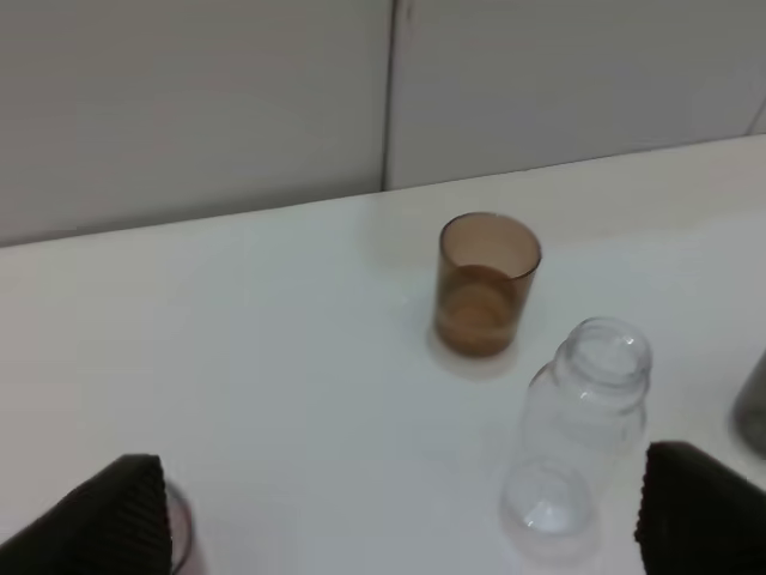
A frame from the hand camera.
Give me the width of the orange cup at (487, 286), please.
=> About 60 mm, judging by the image.
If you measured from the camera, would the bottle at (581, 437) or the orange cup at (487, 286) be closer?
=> The bottle is closest.
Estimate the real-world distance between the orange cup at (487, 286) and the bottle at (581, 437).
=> About 132 mm.
